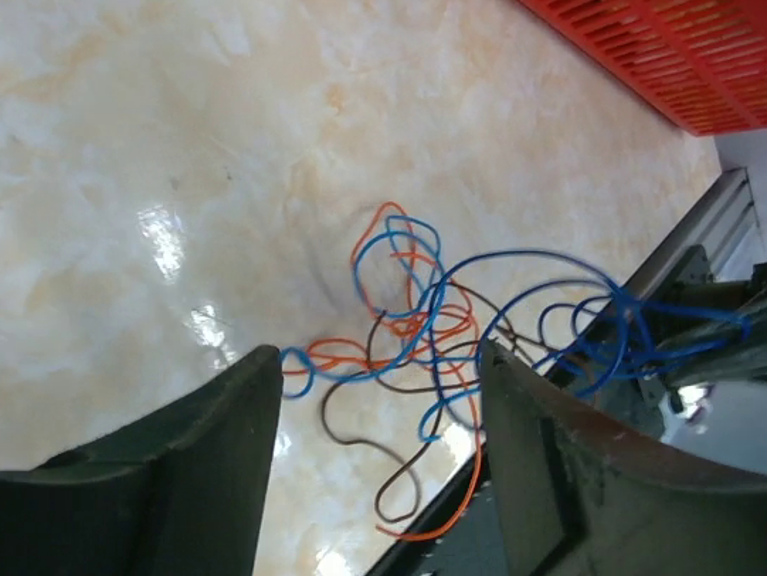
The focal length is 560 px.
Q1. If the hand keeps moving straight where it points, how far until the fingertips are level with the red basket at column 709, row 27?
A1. Around 29.3 centimeters

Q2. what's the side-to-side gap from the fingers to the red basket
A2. 22.3 centimeters to the right

